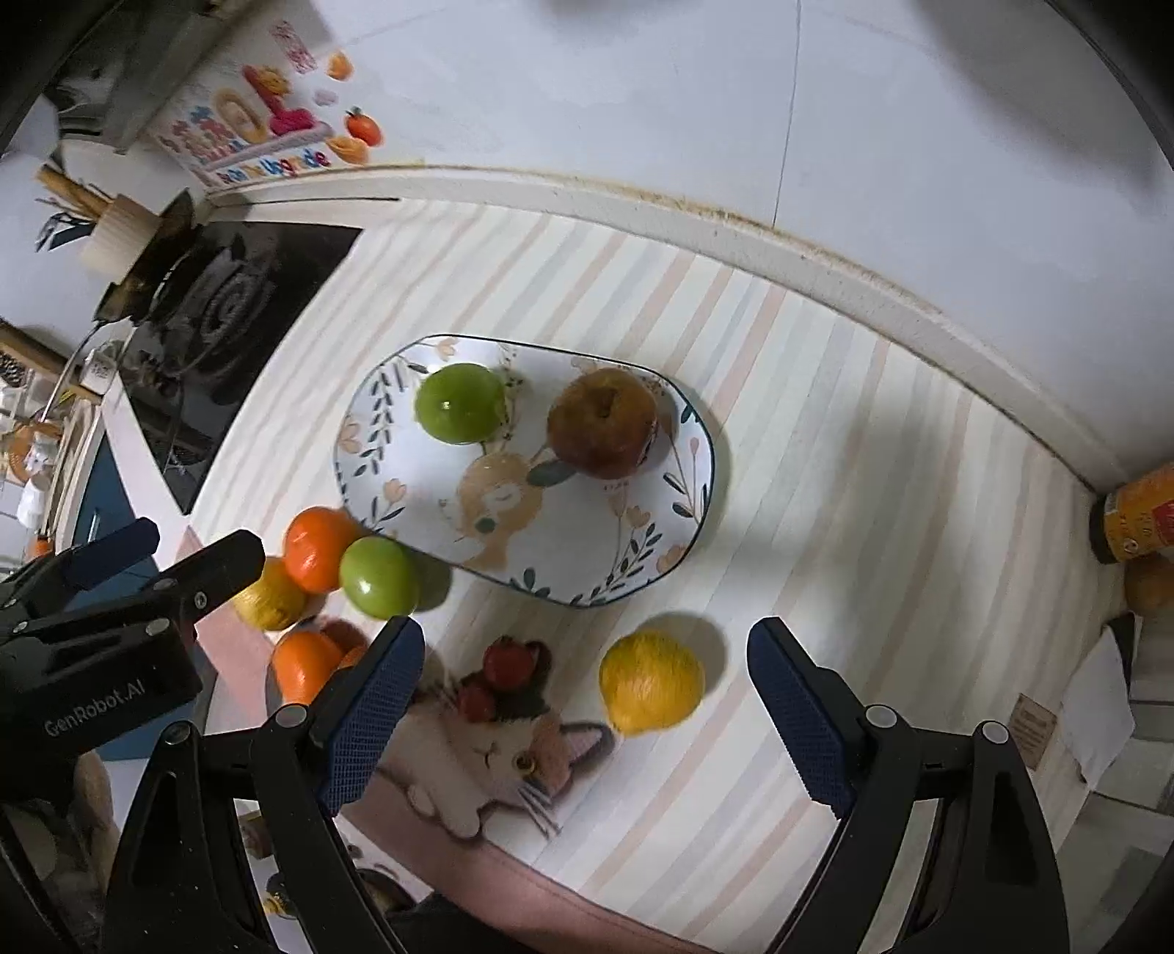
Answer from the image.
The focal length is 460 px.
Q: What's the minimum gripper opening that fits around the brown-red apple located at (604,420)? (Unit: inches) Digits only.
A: 2.2
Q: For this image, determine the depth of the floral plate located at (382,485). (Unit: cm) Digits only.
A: 31.8
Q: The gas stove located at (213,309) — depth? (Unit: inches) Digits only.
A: 17.2
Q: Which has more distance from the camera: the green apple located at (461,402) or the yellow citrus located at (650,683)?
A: green apple
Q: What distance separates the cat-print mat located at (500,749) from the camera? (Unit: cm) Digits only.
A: 26.5
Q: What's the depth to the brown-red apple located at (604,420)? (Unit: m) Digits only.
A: 0.242
